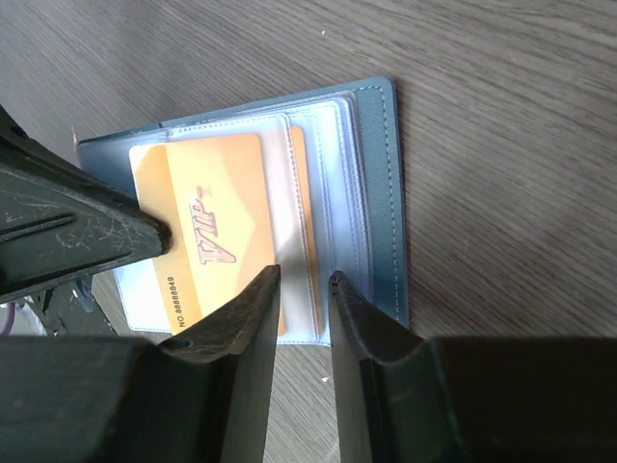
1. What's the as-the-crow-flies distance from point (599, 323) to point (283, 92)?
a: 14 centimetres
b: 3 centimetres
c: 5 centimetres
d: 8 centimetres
a: 14 centimetres
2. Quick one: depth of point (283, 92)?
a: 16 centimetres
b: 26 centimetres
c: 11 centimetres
a: 16 centimetres
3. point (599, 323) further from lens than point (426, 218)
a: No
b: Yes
a: No
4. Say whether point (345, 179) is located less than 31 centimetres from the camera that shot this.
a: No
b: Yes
b: Yes
